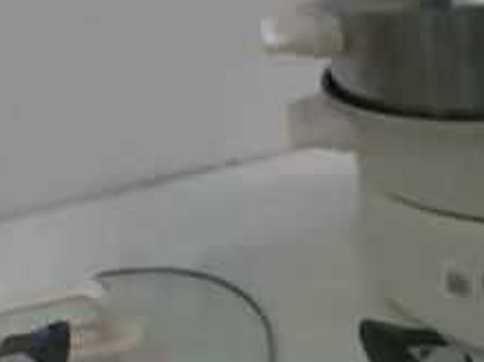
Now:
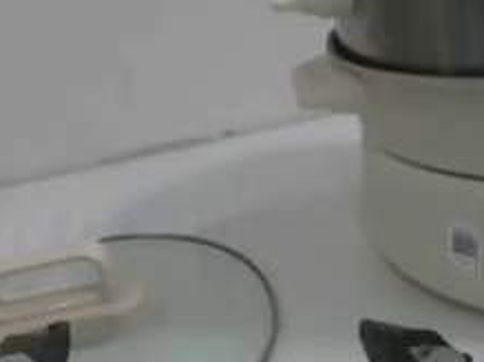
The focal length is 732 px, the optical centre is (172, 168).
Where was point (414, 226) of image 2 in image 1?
[410, 264]
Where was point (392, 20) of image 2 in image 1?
[383, 63]
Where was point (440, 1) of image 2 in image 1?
[430, 45]
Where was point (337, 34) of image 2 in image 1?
[330, 72]
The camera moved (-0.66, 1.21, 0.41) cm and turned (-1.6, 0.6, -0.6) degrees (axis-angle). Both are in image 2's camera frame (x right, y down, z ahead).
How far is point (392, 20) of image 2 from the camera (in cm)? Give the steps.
In image 1: (383, 63)
Lens distortion: small
With the camera's turn undone = (383, 63) rotated by (1.6, -0.6, 0.6) degrees = (377, 45)
Disparity in y = 45 − 20 = 25 px
Pixels from centre = 45 − 168 = -123 px
Depth = (focal length × move down − pixels from centre × move ahead) / disparity = (732 × 1.21 − (-123) × 0.41) / 25 = (885.72 − (-50.43)) / 25 = 936.15 / 25 = 37.4 cm
